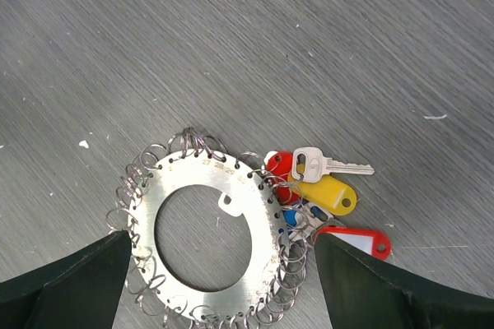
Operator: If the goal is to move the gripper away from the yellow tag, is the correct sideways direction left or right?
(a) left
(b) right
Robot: (a) left
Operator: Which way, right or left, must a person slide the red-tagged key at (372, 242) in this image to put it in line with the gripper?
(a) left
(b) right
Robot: (a) left
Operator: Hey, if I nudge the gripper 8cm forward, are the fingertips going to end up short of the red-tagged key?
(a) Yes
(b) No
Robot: (b) No
